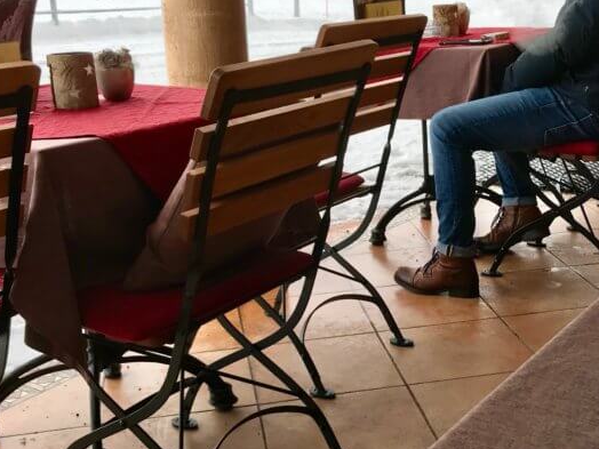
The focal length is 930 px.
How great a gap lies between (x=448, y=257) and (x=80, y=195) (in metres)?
1.61

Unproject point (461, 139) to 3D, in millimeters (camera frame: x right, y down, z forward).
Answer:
(526, -275, 3001)

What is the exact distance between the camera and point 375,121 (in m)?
2.36

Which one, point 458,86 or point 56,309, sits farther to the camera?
point 458,86

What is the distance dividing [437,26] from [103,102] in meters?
1.60

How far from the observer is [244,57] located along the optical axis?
365 centimetres

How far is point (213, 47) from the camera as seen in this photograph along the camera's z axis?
352 centimetres

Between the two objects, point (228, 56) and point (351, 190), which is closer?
point (351, 190)

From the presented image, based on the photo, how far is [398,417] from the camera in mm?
2316

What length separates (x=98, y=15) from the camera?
511 cm

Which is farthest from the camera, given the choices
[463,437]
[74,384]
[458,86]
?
[458,86]

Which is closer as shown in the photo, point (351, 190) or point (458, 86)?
point (351, 190)

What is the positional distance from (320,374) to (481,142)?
0.96 metres

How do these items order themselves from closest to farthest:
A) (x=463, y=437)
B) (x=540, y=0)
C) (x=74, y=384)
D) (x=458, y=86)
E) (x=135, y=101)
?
(x=463, y=437) → (x=135, y=101) → (x=74, y=384) → (x=458, y=86) → (x=540, y=0)

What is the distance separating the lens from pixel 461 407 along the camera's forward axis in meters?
2.34

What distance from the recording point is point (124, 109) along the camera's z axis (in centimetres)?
211

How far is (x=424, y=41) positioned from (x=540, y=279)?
935 mm

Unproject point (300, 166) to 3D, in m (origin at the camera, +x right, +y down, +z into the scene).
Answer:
(0.00, -0.11, 1.84)

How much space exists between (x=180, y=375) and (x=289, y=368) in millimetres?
791

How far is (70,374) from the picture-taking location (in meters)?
2.69

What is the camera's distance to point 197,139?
5.20 ft

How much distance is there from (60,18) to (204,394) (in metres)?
1.70

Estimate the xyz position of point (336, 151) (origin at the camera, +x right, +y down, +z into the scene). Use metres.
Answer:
(0.08, -0.15, 1.97)
